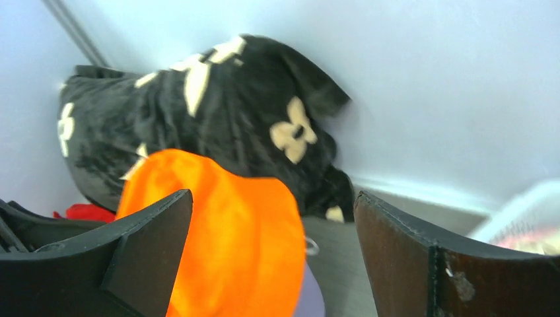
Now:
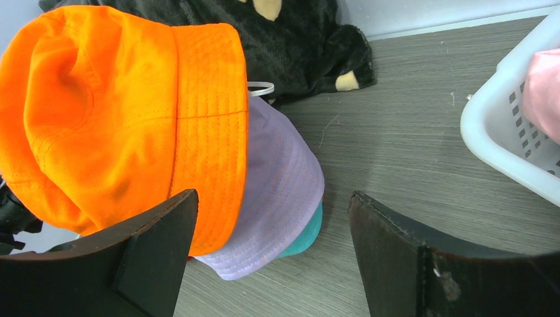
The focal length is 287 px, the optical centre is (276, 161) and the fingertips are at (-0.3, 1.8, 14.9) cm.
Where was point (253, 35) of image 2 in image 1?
[281, 174]
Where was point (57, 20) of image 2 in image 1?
[168, 157]
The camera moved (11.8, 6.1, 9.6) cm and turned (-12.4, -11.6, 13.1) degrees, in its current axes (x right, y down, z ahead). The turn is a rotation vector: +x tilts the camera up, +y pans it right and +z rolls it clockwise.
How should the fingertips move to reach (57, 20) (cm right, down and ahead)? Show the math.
Match in image 1: (168, 157)
Lens distortion: small
With the camera's turn undone = (168, 157) rotated by (12.4, 11.6, -13.1) degrees = (224, 114)
Shift in x = 224 - 57 = 167 px
Pixels from centre = 224 - 276 = -52 px
Depth = (focal length * move right - pixels from centre * move ahead) / shift = (287 * 11.8 - (-52) * 9.6) / 167 = (3386.6 - (-499.2)) / 167 = 3885.8 / 167 = 23.3 cm
Right of the camera ~ -18.0 cm
Down from the camera ~ -11.7 cm
From the fingertips = (right, down, depth) - fingertips = (-18.0, -11.7, 23.3) - (-0.3, 1.8, 14.9) = (-17.7, -13.5, 8.4) cm
Between the fingers? no
